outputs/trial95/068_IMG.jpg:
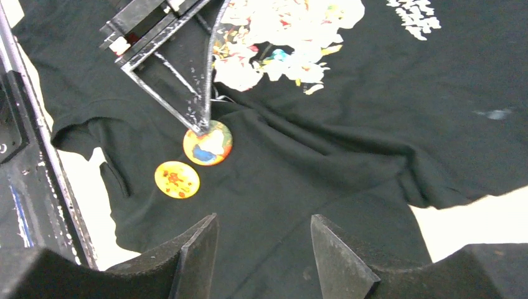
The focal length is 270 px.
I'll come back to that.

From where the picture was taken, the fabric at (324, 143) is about 10 inches away.
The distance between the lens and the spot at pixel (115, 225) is 12 inches.
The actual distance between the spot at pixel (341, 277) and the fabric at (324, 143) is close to 6 inches.
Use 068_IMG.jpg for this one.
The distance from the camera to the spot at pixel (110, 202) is 13 inches.
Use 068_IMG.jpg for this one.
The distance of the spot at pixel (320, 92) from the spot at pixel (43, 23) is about 17 inches.
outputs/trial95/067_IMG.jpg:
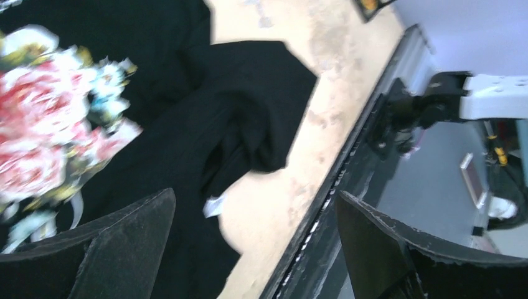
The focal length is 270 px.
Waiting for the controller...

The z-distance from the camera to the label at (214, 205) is 13 inches.
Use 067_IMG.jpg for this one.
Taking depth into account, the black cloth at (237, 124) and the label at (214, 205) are 4 inches apart.
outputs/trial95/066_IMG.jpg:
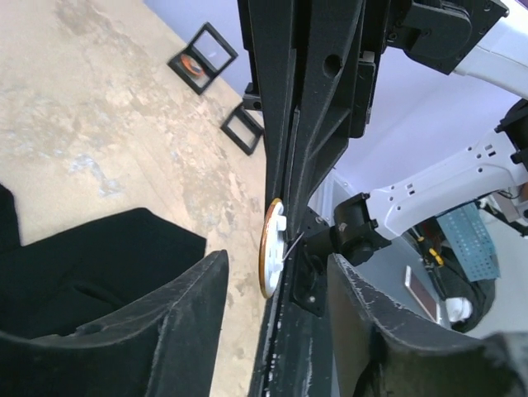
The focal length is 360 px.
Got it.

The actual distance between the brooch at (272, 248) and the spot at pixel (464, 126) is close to 27 inches.
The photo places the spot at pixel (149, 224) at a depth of 16 inches.
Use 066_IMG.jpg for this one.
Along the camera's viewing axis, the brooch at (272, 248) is 6 inches out.
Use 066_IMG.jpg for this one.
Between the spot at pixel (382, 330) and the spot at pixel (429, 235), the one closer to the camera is the spot at pixel (382, 330).
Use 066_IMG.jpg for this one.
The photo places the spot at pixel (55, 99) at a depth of 16 inches.
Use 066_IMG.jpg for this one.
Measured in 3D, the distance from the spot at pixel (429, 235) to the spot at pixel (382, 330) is 44 inches.
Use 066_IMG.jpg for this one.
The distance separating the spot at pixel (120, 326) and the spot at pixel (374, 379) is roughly 2 inches.
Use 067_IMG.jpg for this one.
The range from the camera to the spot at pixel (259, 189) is 15 inches.
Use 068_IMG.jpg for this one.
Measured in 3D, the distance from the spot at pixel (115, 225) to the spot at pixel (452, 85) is 15 inches.
